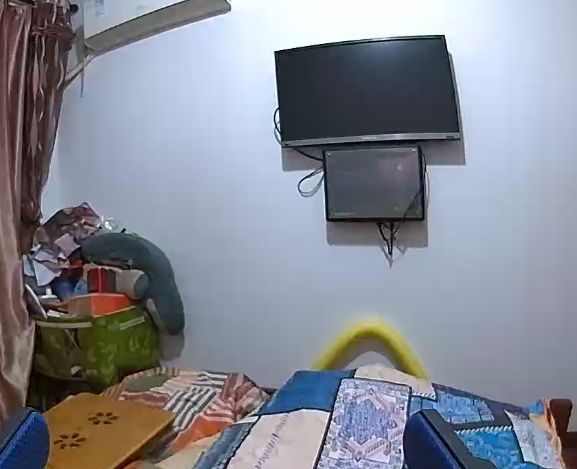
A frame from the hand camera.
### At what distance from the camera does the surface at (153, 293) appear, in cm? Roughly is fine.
Somewhere near 188 centimetres.

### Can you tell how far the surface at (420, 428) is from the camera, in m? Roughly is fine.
0.11 metres or so.

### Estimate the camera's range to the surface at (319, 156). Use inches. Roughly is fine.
Looks like 70 inches.

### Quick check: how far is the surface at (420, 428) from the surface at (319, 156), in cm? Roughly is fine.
Looks like 171 centimetres.

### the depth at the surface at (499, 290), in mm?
1568 millimetres, roughly.

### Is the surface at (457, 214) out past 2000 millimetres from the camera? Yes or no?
no

